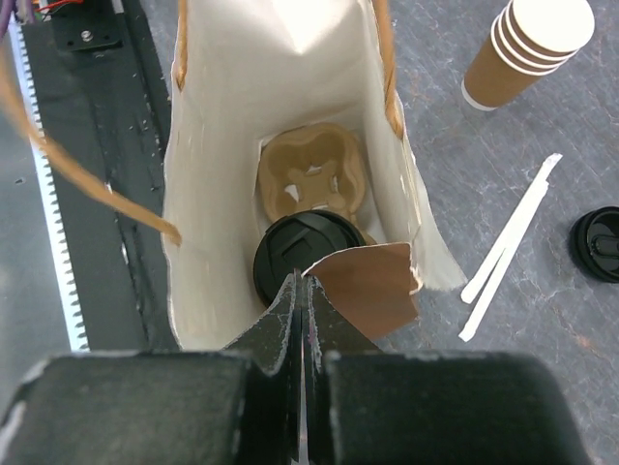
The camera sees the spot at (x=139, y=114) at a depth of 0.433 metres.
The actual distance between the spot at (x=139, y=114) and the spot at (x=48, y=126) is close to 0.096 metres.
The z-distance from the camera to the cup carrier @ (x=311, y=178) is 0.407 metres.
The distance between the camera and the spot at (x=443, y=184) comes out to 0.462 metres.
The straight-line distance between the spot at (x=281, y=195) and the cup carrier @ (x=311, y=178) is 0.037 metres.
